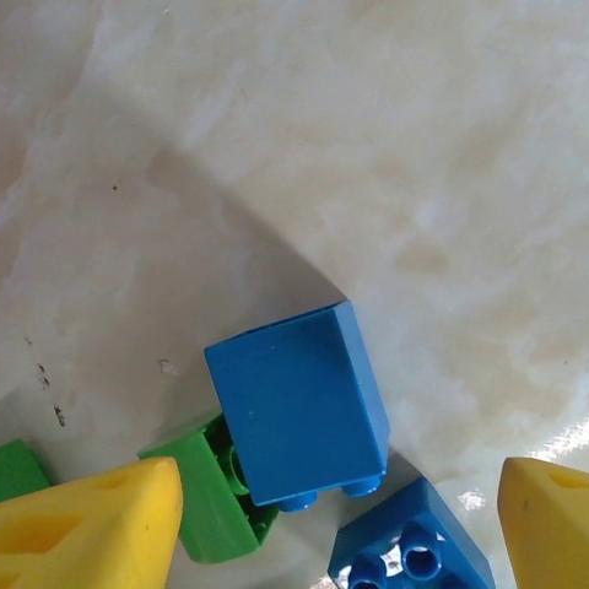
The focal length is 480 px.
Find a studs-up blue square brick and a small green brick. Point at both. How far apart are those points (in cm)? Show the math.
Studs-up blue square brick: at (295, 381), depth ~ 10.7 cm
Small green brick: at (223, 528), depth ~ 11.2 cm
Gap across the image ~ 3.9 cm
Depth gap = 11.2 - 10.7 = 0.5 cm
Total distance = sqrt(gap across the image**2 + depth gap**2) = sqrt(3.9**2 + 0.5**2) = 3.9 cm
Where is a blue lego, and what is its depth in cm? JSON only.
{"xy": [409, 542], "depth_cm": 11.4}
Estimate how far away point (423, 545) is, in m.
0.112
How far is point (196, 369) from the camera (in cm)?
14.3
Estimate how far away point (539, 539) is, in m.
0.077
